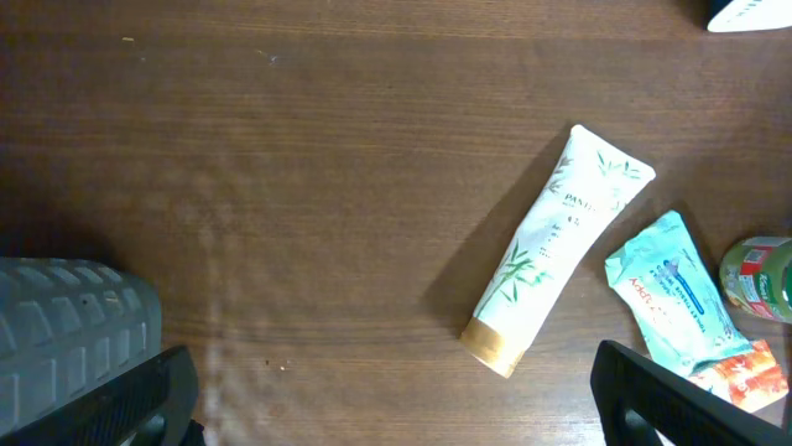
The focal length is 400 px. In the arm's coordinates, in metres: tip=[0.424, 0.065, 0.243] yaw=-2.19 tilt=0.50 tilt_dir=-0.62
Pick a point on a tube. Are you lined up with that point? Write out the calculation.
Tube: at (600, 177)
Where the gripper would land: (395, 275)
Gap right in the image ~ 0.168 m
Gap up in the image ~ 0.083 m
Image right, in the arm's axes = (cos(yaw), sin(yaw)) = (cos(-2.19), sin(-2.19)) = (-0.580, -0.814)
Image up, in the arm's axes = (-sin(yaw), cos(yaw)) = (0.814, -0.580)
Move = gap right * image right + gap up * image up = 0.168 * (-0.580, -0.814) + 0.083 * (0.814, -0.580) = (-0.030, -0.185) m
New position = tip + move = (0.424, 0.065) + (-0.030, -0.185) = (0.394, -0.120) m
Distance to move = sqrt((-0.030)**2 + (-0.185)**2) = 0.187 m
Lined up (within 0.02 m)? 0.187 >= 0.02, so no
